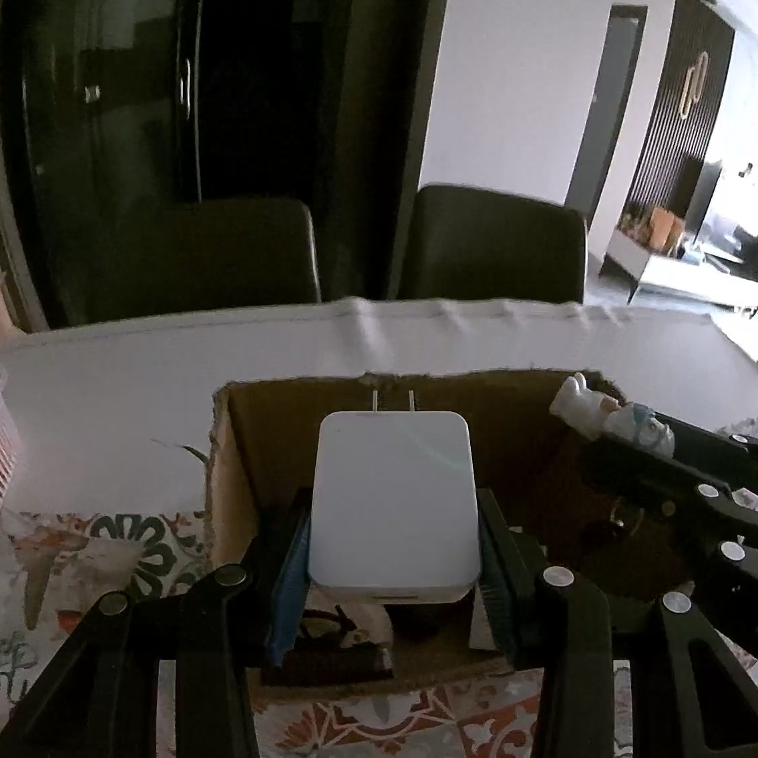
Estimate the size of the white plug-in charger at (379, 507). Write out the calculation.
True size ≈ 4.2 cm
Edge pixels: (312, 507), (477, 507)
Size in the image = 477 - 312 = 165 px
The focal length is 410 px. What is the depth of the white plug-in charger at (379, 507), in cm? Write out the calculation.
Distance = focal length · true size / size in the image = 410 · 4.2 / 165 = 10.4 cm
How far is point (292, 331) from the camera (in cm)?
48.1
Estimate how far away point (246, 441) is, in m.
0.22
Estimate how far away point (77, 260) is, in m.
1.16
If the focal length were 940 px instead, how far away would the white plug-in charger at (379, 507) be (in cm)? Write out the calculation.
Distance = focal length · true size / size in the image = 940 · 4.2 / 165 = 23.9 cm
